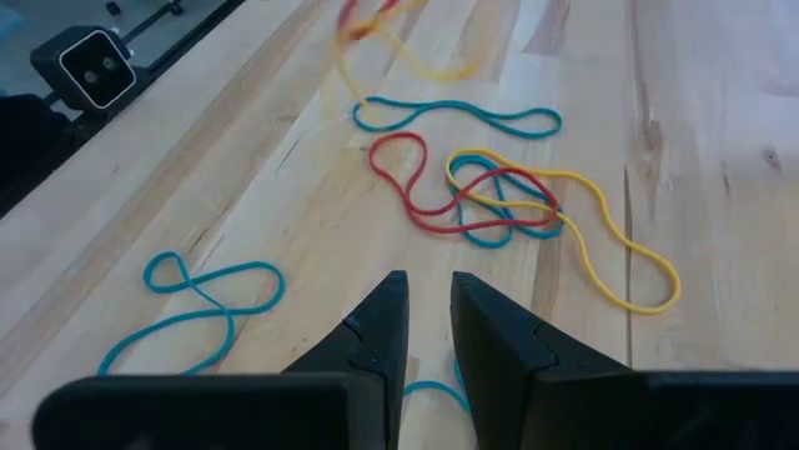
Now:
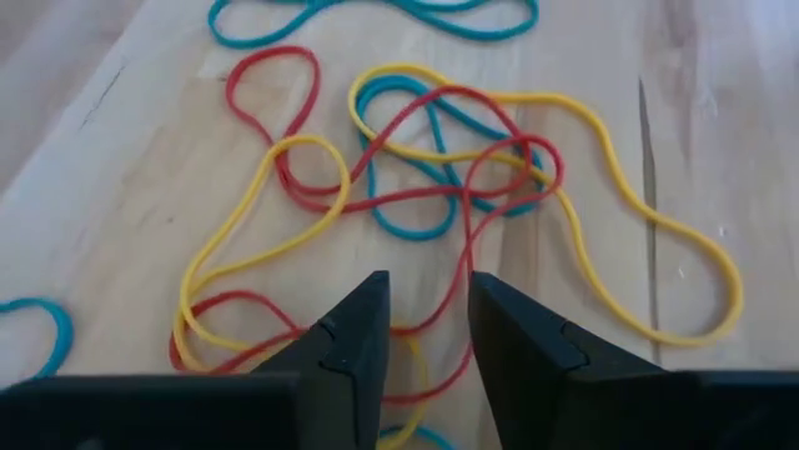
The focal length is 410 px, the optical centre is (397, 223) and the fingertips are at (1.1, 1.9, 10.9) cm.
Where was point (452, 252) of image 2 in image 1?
[509, 256]
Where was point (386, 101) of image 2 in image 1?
[467, 169]
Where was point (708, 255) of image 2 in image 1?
[662, 268]
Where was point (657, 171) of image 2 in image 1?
[633, 221]
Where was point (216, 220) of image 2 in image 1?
[365, 229]
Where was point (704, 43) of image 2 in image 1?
[667, 148]
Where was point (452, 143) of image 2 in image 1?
[508, 196]
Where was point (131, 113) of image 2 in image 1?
[308, 164]
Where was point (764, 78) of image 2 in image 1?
[703, 171]
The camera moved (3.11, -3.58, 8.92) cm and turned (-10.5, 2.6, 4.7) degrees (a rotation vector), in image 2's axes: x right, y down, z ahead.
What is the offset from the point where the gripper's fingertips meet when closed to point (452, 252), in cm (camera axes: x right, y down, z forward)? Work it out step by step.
In image 1: (509, 256)
Lens distortion: small
Without the rotation = (509, 256) rotated by (10.5, -2.6, -4.7) degrees = (489, 172)
Parallax in y = 172 − 252 = -80 px
Pixels from centre = 172 − 223 = -51 px
Depth = (focal length × move down − pixels from centre × move ahead) ÷ parallax = (410 × (-3.58) − (-51) × 8.92) ÷ (-80) = (-1467.8 − (-454.92)) ÷ (-80) = -1012.88 ÷ (-80) = 12.7 cm
Right of the camera = (x − centre x) × depth ÷ focal length = (452 − 397) × 12.7 ÷ 410 = 1.7 cm
Down from the camera = (y − centre y) × depth ÷ focal length = (252 − 223) × 12.7 ÷ 410 = 0.9 cm
From the fingertips = (right, down, depth) − fingertips = (1.7, 0.9, 12.7) − (1.1, 1.9, 10.9) = (0.6, -1.0, 1.8) cm
Between the fingers? no
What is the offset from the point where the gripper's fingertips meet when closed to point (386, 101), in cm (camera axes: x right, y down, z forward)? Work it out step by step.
In image 1: (467, 169)
Lens distortion: small
Without the rotation = (467, 169) rotated by (10.5, -2.6, -4.7) degrees = (443, 85)
Parallax in x = 443 − 386 = 57 px
Pixels from centre = 443 − 397 = 46 px
Depth = (focal length × move right − pixels from centre × move ahead) ÷ parallax = (410 × 3.11 − 46 × 8.92) ÷ 57 = (1275.1 − 410.32) ÷ 57 = 864.78 ÷ 57 = 15.2 cm
Right of the camera = (x − centre x) × depth ÷ focal length = (386 − 397) × 15.2 ÷ 410 = -0.4 cm
Down from the camera = (y − centre y) × depth ÷ focal length = (101 − 223) × 15.2 ÷ 410 = -4.5 cm
From the fingertips = (right, down, depth) − fingertips = (-0.4, -4.5, 15.2) − (1.1, 1.9, 10.9) = (-1.5, -6.4, 4.3) cm
Between the fingers? no
